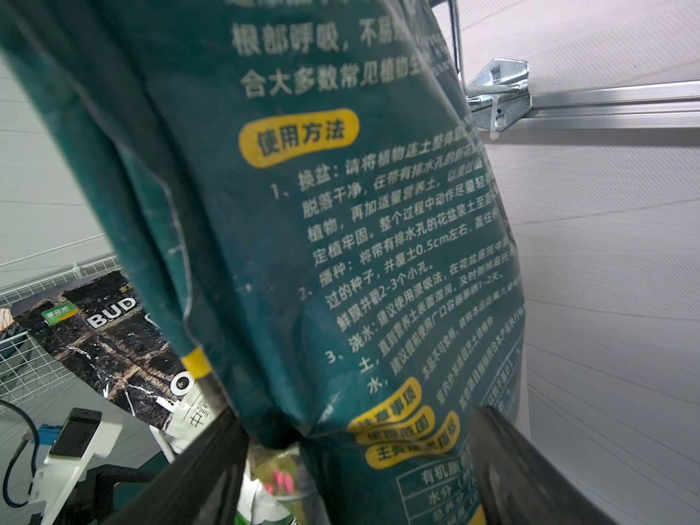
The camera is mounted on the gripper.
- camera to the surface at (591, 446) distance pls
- 43.3 centimetres
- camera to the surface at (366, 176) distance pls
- 8.7 centimetres
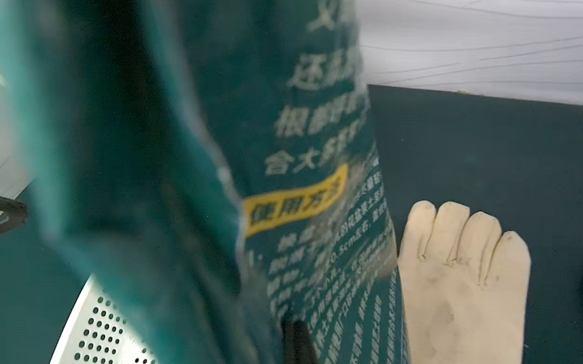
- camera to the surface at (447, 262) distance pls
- 40.1 centimetres
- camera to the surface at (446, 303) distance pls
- 37.9 centimetres
